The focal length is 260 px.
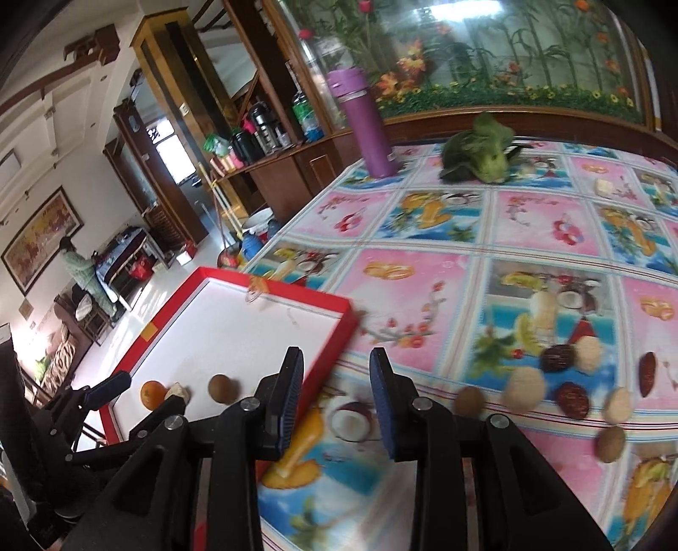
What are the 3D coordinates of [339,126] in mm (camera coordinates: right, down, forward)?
(20, -887, 1255)

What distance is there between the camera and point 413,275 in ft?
0.78

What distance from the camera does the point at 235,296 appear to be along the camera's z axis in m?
0.31

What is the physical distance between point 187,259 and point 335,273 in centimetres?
324.9

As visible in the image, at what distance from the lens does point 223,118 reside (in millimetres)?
1644

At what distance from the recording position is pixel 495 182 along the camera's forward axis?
29.7 centimetres

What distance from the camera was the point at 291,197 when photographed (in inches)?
61.13

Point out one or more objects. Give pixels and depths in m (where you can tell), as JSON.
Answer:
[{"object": "person", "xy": [83, 271]}, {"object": "tray", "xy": [339, 335], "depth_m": 0.196}, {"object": "flowered tablecloth", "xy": [445, 249], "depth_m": 0.246}]

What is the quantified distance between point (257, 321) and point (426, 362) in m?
0.17

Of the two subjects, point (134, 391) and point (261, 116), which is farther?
point (261, 116)

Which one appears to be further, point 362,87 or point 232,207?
point 232,207

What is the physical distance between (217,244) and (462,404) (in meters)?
3.22

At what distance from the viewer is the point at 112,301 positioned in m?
2.57

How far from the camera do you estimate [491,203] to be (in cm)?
27.3

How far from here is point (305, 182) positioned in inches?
55.80

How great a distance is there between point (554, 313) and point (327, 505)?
8.20 inches

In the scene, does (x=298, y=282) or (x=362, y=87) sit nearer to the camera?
(x=298, y=282)

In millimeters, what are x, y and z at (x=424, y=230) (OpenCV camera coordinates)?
(102, -64, 283)
